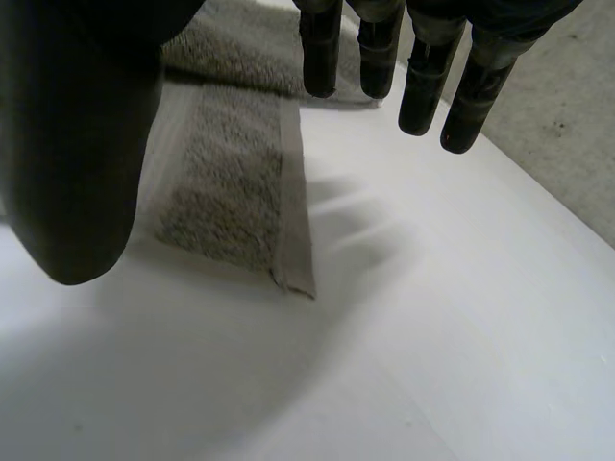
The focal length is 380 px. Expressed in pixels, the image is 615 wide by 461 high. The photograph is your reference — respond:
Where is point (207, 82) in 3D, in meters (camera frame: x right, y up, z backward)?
(-0.060, 0.089, -0.232)

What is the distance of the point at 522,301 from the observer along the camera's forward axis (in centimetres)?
25.8

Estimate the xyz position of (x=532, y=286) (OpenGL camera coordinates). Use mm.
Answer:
(173, -45, -284)

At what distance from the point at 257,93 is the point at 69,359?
0.671ft

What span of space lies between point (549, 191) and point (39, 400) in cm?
65.1

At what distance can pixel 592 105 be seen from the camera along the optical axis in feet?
1.688

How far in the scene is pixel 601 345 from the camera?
275 millimetres

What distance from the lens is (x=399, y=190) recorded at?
0.277m

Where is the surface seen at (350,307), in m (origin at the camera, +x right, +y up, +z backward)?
(0.020, -0.036, -0.167)

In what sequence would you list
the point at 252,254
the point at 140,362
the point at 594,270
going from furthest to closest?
the point at 594,270
the point at 252,254
the point at 140,362

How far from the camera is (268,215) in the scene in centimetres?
18.0

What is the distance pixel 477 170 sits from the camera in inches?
17.02

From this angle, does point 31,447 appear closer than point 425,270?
Yes

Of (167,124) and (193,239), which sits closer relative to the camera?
(193,239)

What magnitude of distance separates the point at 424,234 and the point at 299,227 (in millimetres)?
104

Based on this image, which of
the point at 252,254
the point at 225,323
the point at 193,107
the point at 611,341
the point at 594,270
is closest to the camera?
the point at 225,323

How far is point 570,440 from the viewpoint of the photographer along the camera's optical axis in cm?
17.9

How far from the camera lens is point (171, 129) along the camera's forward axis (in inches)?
7.26

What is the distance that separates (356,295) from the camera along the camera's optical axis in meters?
0.176

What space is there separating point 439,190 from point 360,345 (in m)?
0.204

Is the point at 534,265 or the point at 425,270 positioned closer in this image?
the point at 425,270

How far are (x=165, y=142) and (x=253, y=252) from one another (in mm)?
68

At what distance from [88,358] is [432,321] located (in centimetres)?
15.3
